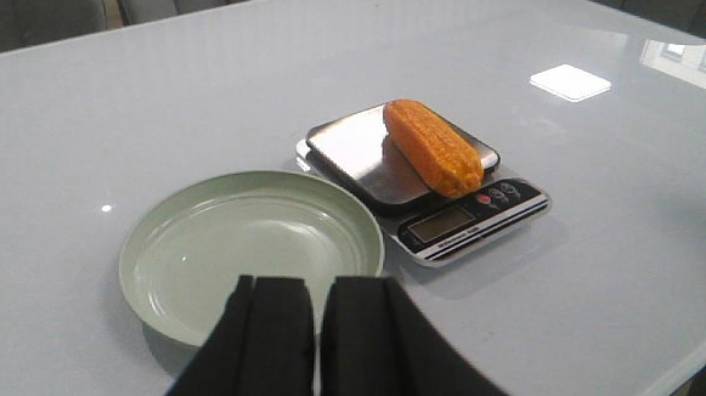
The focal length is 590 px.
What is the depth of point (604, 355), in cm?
40.8
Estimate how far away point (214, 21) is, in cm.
91.1
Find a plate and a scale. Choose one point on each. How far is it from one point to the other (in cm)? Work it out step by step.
Plate: pixel (257, 222), depth: about 50.9 cm
Scale: pixel (350, 151), depth: about 54.2 cm
Difference in the image plane: about 10.3 cm
Depth difference = 54.2 - 50.9 = 3.3 cm
Total distance = sqrt(difference in the image plane^2 + depth difference^2) = sqrt(10.3^2 + 3.3^2) = 10.8 cm
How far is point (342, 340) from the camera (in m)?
0.094
